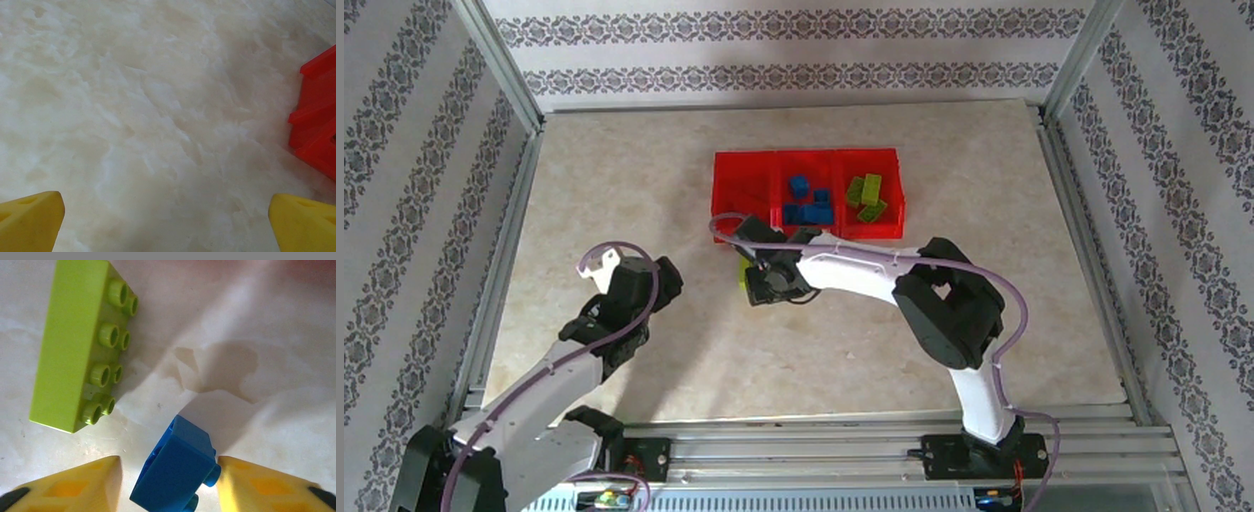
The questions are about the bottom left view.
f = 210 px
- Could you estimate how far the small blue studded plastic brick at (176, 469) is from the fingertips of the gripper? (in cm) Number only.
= 1.9
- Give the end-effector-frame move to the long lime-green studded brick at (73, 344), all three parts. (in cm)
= 3.4 left, then 5.5 up, then 0.4 forward
